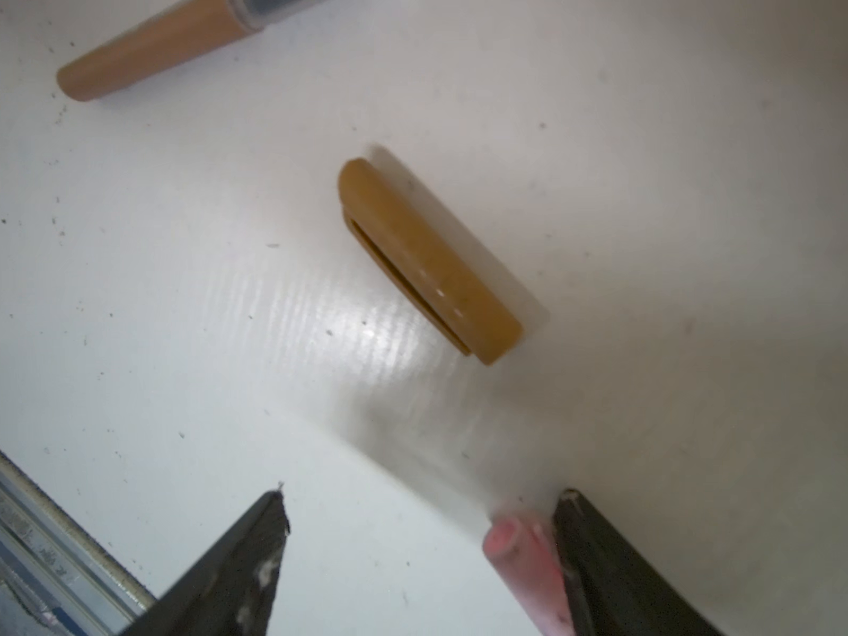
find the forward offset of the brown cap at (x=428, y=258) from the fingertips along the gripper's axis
2.0 cm
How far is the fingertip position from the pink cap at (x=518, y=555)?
2.9 cm
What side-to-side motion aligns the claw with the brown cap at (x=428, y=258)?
Right: 0.2 cm
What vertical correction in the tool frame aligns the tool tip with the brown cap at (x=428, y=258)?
Up: 6.0 cm
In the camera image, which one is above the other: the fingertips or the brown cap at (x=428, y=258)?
The brown cap at (x=428, y=258)
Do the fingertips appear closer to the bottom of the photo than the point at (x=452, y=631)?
No
